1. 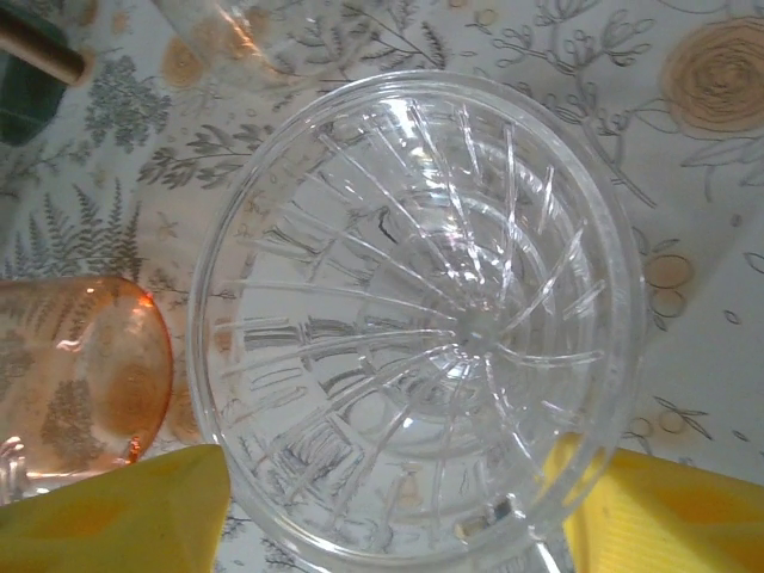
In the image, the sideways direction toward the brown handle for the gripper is left.
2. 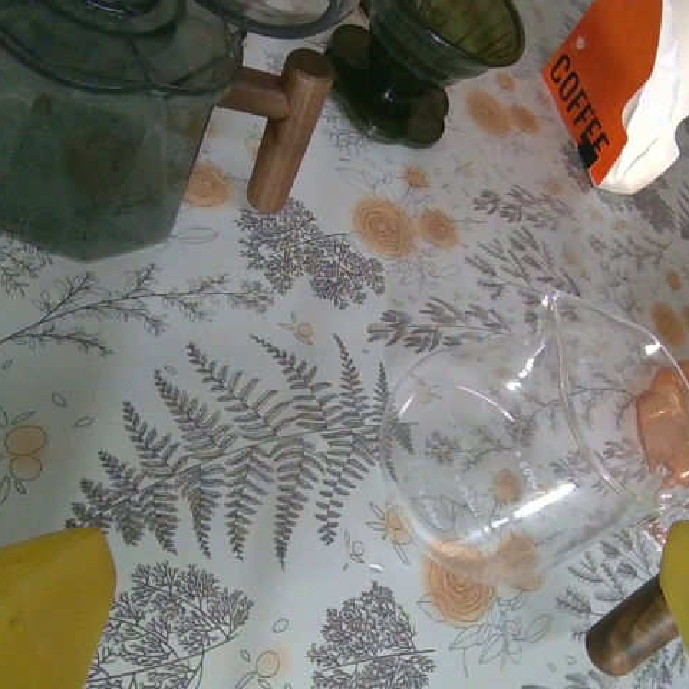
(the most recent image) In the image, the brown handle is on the right.
